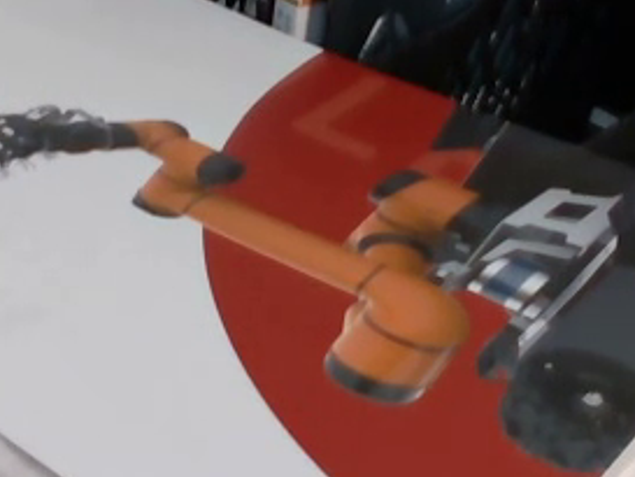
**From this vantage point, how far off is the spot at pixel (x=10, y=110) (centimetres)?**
43.8 cm

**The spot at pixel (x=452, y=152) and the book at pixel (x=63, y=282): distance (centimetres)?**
13.8 cm

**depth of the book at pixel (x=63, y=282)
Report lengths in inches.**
14.2 in

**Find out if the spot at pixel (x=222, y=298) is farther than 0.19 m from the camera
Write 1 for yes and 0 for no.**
1

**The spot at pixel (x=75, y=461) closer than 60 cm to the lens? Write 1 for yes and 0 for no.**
1

